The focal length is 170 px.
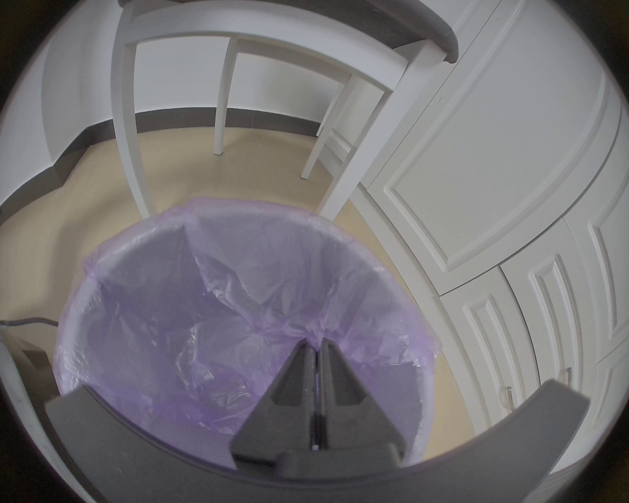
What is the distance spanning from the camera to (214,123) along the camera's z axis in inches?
23.15

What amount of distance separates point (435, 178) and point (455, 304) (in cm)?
33.3

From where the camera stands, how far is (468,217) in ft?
1.002

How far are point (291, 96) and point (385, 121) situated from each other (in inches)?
32.65

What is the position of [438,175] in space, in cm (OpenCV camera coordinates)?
(31.1, -19.2, 34.4)

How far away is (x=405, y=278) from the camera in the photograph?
0.493 meters

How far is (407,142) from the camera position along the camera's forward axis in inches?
15.11

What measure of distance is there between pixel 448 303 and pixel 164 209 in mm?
771

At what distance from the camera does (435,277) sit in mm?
404

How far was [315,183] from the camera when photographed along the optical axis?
0.609 m

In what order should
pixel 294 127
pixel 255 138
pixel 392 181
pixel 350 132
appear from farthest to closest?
pixel 294 127, pixel 255 138, pixel 350 132, pixel 392 181

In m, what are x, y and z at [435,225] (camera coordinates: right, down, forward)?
(0.316, -0.069, 0.383)

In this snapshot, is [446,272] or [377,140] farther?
[446,272]

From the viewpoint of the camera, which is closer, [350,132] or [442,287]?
[442,287]

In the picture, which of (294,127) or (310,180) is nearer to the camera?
(310,180)

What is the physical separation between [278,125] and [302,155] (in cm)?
26.0

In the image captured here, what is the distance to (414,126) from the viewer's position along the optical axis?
13.87 inches

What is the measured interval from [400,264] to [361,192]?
0.282m

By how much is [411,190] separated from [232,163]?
1.856 ft

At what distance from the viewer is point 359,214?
0.599m

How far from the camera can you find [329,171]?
692mm

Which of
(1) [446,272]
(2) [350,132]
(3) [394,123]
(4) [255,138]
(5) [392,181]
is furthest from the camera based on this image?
(4) [255,138]

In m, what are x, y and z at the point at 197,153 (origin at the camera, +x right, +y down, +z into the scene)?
(-0.409, -0.346, 0.467)
